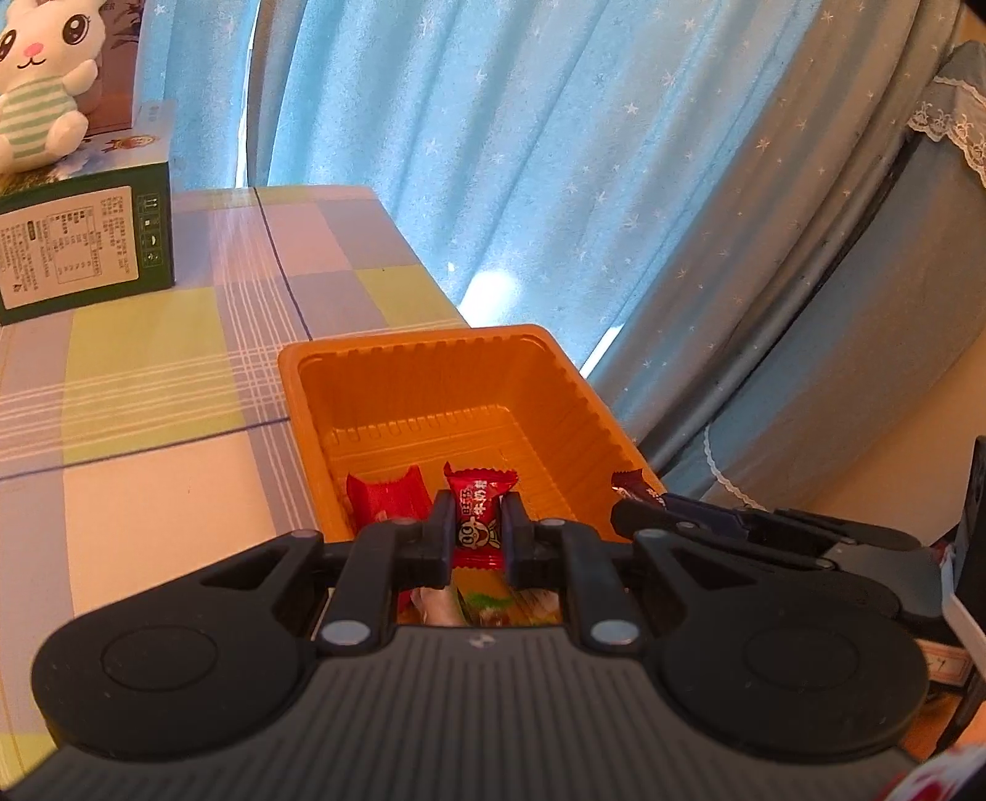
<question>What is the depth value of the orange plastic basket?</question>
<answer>~32.5 centimeters</answer>
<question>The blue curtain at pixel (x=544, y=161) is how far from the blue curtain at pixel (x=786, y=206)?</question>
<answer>~56.6 centimeters</answer>
